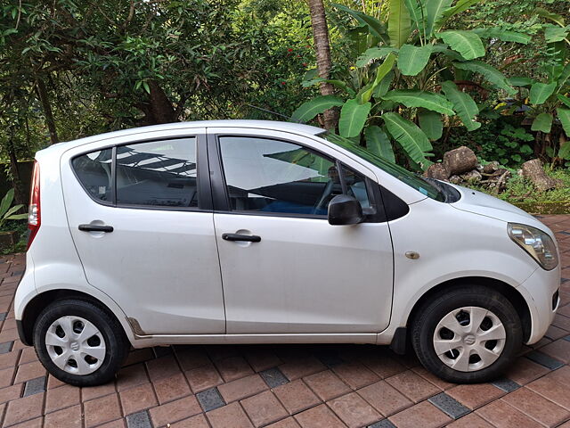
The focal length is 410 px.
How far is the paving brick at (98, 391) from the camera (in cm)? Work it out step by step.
Edge pixels: (81, 395), (115, 389)
Actual size ≈ 21.9 cm
Size in pixels = sqrt((115 - 81)^2 + (395 - 389)^2) = 35 px
Depth = focal length * actual size / size in pixels = 410 * 21.9 / 35 = 256.5 cm
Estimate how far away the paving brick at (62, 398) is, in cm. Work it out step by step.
Edge pixels: (46, 401), (79, 392)
Actual size ≈ 21.6 cm
Size in pixels = sqrt((79 - 46)^2 + (401 - 392)^2) = 34 px
Depth = focal length * actual size / size in pixels = 410 * 21.6 / 34 = 260.5 cm
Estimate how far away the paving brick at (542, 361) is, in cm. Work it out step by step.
Edge pixels: (527, 352), (560, 367)
Actual size ≈ 23.6 cm
Size in pixels = sqrt((560 - 527)^2 + (367 - 352)^2) = 36 px
Depth = focal length * actual size / size in pixels = 410 * 23.6 / 36 = 268.8 cm
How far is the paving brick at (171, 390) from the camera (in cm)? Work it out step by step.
Edge pixels: (155, 392), (186, 382)
Actual size ≈ 20.8 cm
Size in pixels = sqrt((186 - 155)^2 + (392 - 382)^2) = 33 px
Depth = focal length * actual size / size in pixels = 410 * 20.8 / 33 = 258.4 cm
